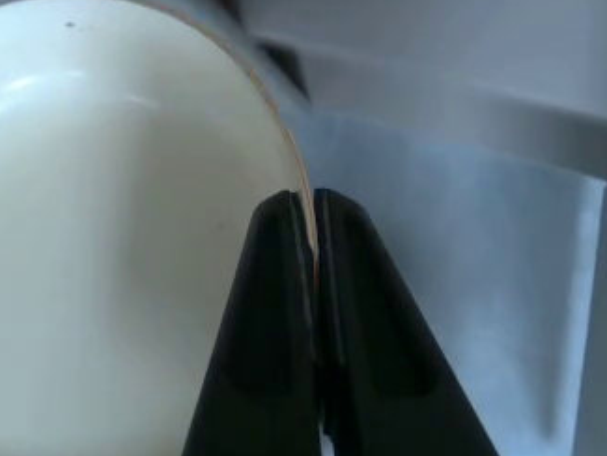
From where this photo was taken, how far away is pixel 370,184?

930 millimeters

Is pixel 458,296 in front of pixel 563,85, as seen from the camera? True or false?

false

Tell me how far into the scene pixel 432,242 sits, measured from the camera.

913 millimeters

what depth is pixel 507,195 at

890 millimeters

